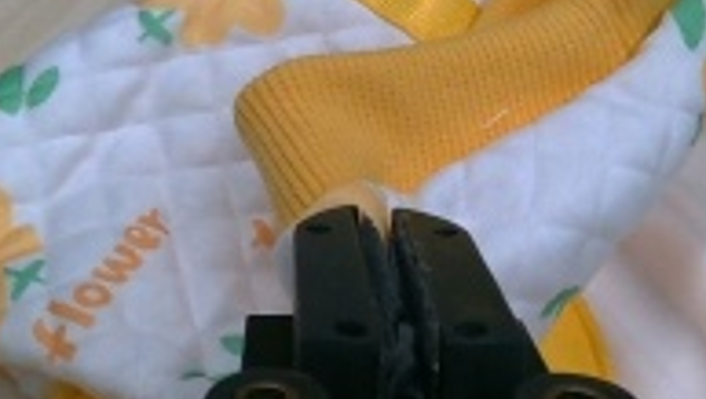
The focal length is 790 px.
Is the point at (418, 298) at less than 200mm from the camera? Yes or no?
Yes.

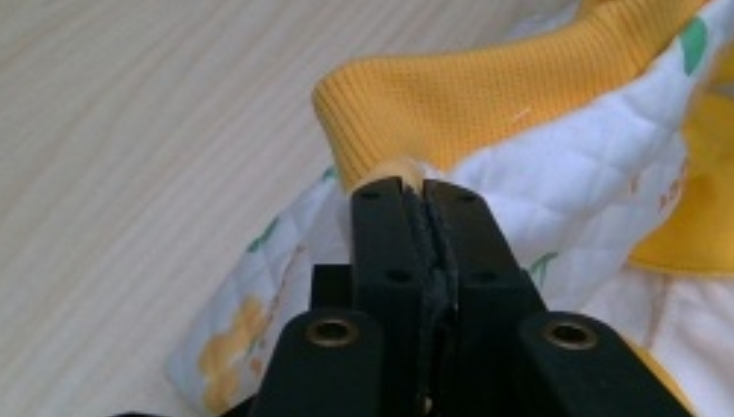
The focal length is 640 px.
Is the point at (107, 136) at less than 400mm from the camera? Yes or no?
Yes.

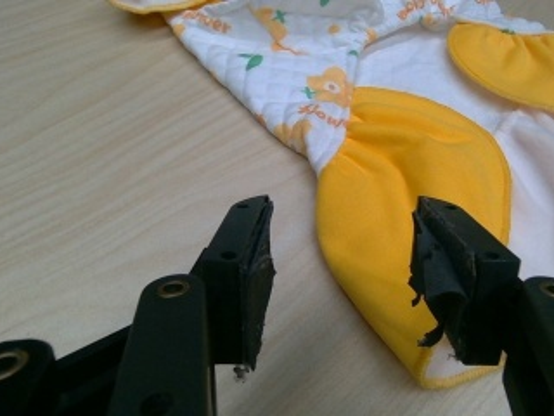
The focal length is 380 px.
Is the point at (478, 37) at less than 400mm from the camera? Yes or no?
Yes.

